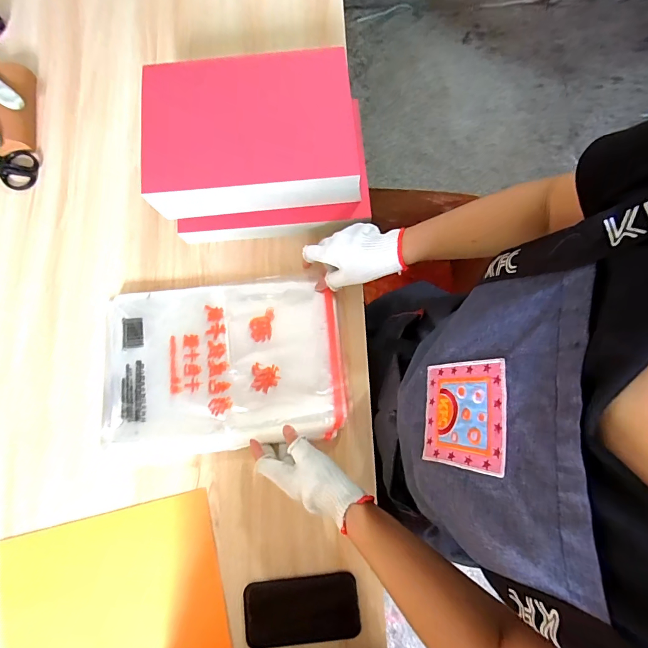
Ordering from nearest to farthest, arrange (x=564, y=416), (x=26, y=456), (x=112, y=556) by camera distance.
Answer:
(x=564, y=416), (x=112, y=556), (x=26, y=456)

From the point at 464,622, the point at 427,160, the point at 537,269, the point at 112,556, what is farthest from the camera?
the point at 427,160

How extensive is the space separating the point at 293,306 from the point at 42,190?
48.2 centimetres

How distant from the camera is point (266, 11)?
68.5 centimetres

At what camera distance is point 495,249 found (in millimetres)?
441

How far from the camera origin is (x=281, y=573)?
49.9 centimetres

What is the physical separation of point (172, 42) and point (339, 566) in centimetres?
94.4

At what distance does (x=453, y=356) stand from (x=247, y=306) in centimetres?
33.9

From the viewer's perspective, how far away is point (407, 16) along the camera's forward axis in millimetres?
1749

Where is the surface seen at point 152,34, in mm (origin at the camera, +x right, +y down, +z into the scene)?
(-320, -541, 677)

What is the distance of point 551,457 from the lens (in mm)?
214

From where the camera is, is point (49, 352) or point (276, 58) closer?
point (276, 58)

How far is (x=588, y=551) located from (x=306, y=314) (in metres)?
0.424

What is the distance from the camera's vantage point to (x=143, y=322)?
55.4 cm

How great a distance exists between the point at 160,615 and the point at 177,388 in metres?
0.307

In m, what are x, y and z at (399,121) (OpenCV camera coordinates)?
(0.328, -0.877, 1.575)

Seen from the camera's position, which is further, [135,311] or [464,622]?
[135,311]

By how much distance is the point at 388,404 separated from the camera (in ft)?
1.594

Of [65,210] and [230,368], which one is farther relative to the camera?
[65,210]

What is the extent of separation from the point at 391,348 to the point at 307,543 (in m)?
0.302

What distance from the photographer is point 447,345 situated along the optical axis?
314mm

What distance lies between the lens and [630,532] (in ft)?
0.563

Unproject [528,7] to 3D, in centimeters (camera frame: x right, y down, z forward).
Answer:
(102.0, -157.7, 181.0)
